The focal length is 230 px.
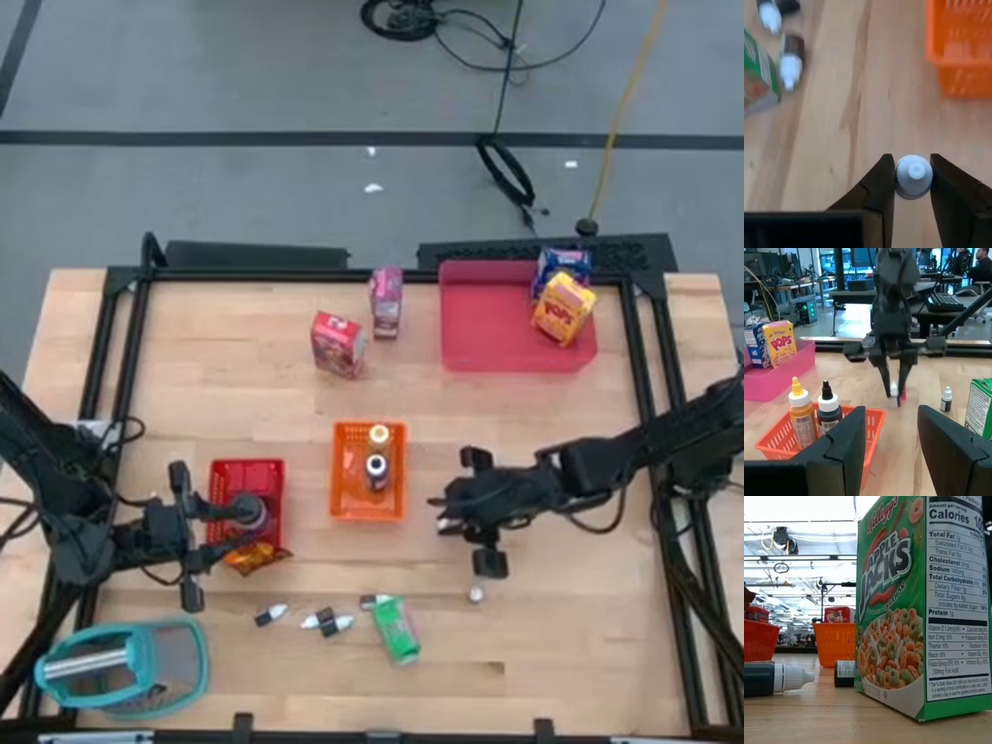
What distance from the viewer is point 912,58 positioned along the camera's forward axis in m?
0.19

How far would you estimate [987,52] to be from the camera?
0.586 feet

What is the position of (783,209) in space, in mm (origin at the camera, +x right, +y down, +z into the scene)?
(-57, 58, 163)

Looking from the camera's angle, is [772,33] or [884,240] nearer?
[884,240]

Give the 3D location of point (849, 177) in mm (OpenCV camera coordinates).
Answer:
(-13, 37, 163)

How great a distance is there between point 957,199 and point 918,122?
105 millimetres

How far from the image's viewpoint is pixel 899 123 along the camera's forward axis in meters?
0.17

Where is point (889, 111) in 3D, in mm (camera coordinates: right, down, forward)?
(17, -9, 176)

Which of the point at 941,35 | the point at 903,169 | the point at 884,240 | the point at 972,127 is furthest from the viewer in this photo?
the point at 941,35

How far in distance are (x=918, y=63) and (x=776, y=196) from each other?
5.72 inches

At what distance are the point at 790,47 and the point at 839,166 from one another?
0.11 m

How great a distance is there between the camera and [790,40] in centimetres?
19.7

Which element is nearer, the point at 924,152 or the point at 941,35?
the point at 924,152

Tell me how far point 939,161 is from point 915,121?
0.250 feet

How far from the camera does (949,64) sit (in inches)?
4.56

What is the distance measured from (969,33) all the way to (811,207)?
0.596 feet

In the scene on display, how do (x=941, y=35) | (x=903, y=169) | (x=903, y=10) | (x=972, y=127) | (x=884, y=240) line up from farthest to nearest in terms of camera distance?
(x=903, y=10), (x=941, y=35), (x=972, y=127), (x=903, y=169), (x=884, y=240)

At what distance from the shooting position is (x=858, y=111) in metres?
0.18

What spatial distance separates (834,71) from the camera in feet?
0.65

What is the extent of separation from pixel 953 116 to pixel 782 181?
13.1 cm

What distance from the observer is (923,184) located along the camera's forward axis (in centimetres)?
8.9

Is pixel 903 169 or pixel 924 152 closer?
pixel 903 169

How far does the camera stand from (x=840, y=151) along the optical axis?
0.561 ft
